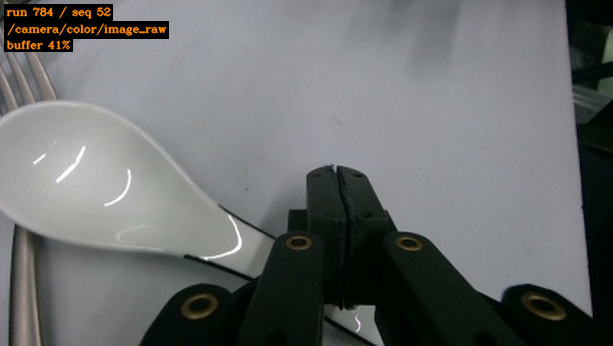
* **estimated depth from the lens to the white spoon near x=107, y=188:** 10.1 cm
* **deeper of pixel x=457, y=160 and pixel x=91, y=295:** pixel x=457, y=160
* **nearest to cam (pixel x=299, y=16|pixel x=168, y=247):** pixel x=168, y=247
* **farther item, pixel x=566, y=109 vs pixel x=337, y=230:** pixel x=566, y=109
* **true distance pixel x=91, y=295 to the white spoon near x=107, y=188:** 3.4 cm
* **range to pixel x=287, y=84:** 14.4 cm
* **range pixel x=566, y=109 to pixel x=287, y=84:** 14.0 cm
